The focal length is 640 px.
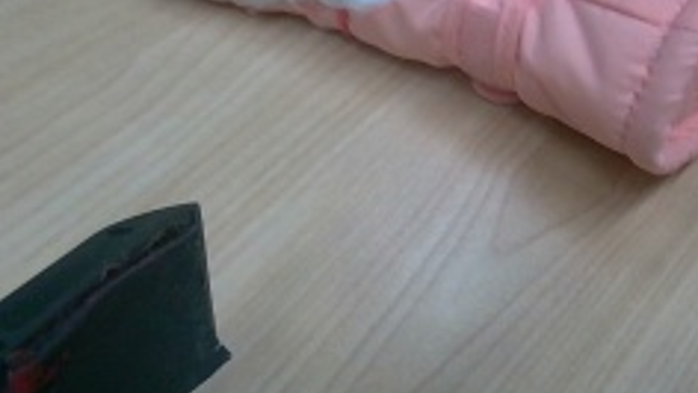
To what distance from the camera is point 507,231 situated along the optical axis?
148 millimetres

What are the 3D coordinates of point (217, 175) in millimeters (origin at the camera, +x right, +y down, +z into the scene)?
(-33, -5, 176)

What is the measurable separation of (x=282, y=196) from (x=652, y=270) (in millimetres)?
91

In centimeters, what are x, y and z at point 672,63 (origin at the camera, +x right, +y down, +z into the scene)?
(6.8, -2.8, 12.5)

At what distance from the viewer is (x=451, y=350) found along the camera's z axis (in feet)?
0.435

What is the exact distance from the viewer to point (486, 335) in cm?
13.3

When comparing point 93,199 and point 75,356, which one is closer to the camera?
point 75,356

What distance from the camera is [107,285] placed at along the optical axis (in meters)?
0.073

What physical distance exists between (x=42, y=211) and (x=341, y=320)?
8.6 cm

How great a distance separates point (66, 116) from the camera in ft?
0.658

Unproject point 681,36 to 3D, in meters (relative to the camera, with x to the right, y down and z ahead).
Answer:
(0.069, -0.034, 0.125)

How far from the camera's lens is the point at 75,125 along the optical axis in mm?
197

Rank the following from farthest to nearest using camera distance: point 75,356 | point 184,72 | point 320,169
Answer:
point 184,72
point 320,169
point 75,356

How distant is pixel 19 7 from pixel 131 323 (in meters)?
0.201

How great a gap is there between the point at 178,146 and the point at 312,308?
66mm

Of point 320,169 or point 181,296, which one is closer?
point 181,296

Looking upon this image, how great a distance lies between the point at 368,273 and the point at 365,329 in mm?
14

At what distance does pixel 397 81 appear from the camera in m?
0.186

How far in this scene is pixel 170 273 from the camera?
3.29 inches

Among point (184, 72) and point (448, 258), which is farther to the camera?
point (184, 72)

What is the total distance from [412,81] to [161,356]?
12.3 centimetres

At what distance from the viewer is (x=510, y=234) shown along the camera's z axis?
147 millimetres

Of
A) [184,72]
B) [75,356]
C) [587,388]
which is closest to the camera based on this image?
[75,356]
